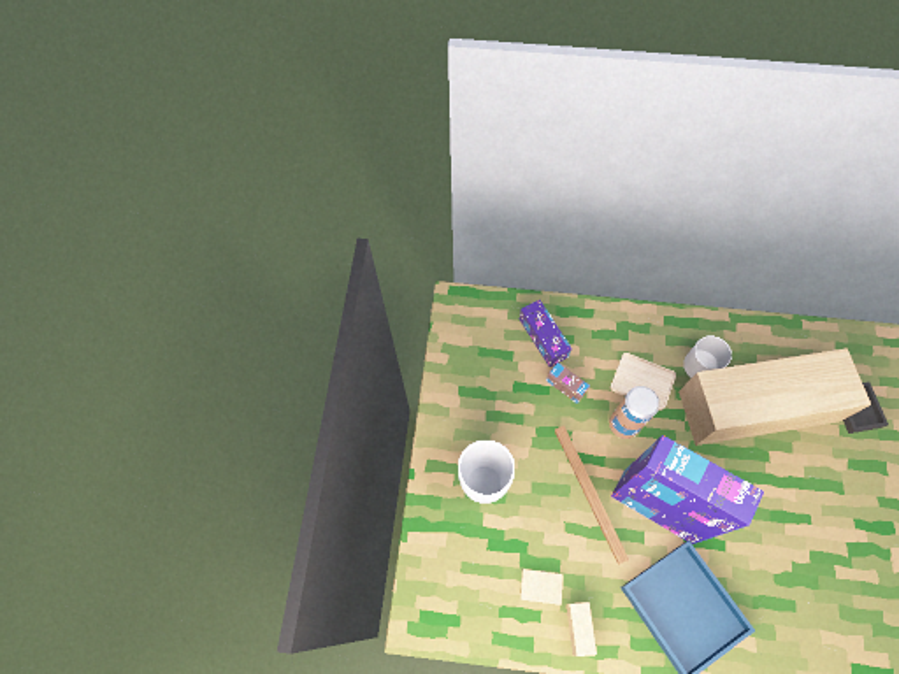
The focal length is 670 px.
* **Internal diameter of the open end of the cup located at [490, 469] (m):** 0.080
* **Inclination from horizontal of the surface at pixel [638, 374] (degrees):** 0
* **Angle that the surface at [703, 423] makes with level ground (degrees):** 90
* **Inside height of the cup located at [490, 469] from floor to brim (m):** 0.123
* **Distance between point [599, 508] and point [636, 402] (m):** 0.193
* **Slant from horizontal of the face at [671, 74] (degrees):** 90
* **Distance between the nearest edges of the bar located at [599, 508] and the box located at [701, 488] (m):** 0.022
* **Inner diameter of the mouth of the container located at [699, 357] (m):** 0.060
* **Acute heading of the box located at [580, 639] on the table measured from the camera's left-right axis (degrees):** 86
